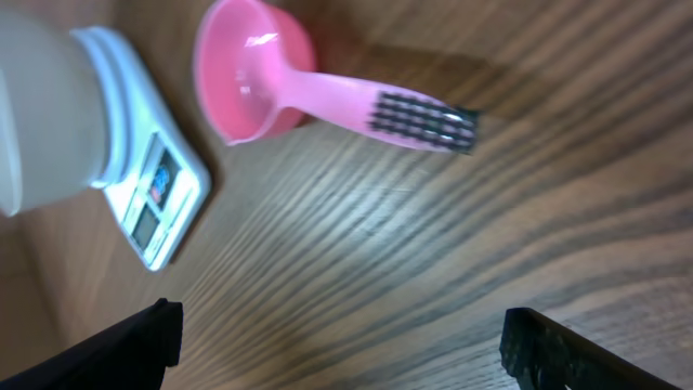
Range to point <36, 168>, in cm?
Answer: around 24.4 centimeters
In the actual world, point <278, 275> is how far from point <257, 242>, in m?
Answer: around 0.030 meters
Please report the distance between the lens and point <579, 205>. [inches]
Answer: around 5.1 inches
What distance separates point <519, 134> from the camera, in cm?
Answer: around 13.6 centimeters
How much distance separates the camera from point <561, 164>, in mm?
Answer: around 130 millimeters
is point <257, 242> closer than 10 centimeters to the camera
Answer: no
